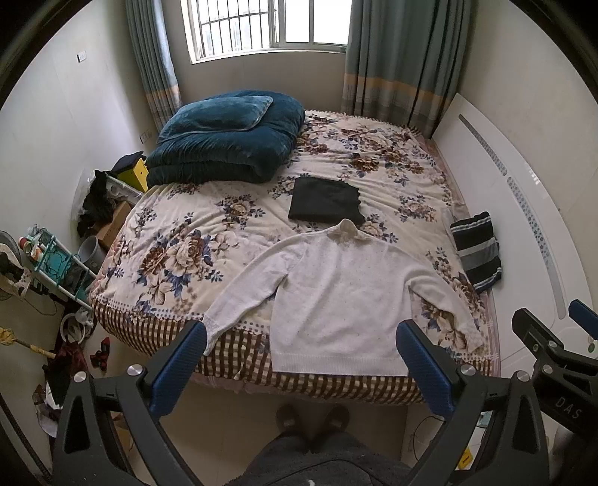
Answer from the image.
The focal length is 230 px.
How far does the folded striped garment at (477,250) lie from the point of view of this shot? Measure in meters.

around 0.822 meters

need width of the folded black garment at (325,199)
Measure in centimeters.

around 29.7 centimeters

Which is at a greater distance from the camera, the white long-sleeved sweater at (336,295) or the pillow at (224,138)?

the pillow

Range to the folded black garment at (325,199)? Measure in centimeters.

around 99.8 centimeters

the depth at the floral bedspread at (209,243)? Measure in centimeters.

around 86.2 centimeters

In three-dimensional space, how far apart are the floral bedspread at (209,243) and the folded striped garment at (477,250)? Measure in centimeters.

around 115.7 centimeters

